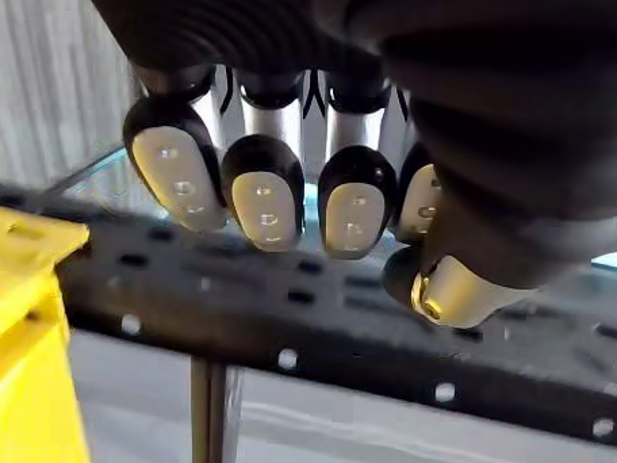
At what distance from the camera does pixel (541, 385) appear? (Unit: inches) That's 4.9 in.
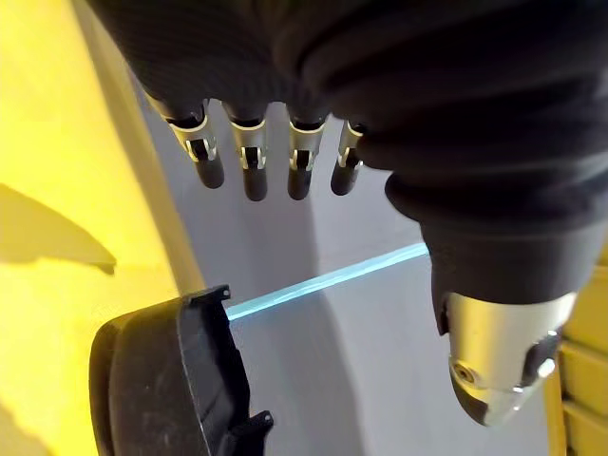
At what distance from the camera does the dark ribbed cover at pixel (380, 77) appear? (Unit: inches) That's 2.0 in.
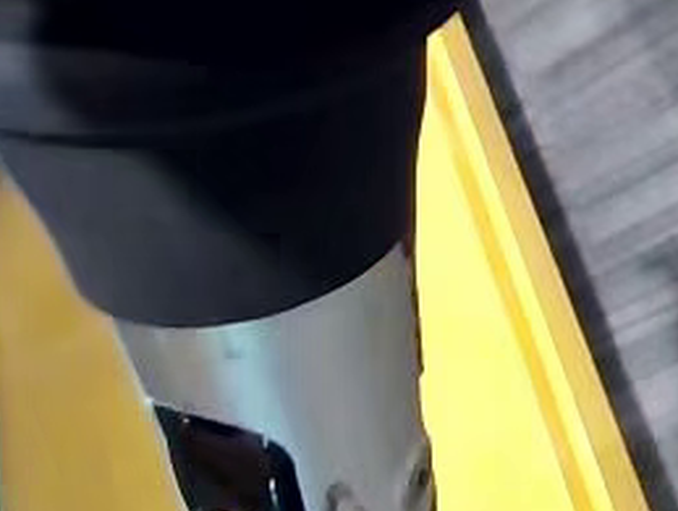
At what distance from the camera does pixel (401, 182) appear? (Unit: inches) That's 2.5 in.
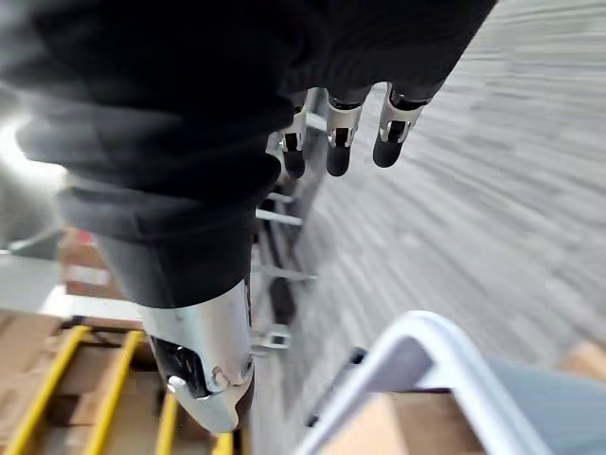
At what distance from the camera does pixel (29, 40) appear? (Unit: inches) That's 1.4 in.
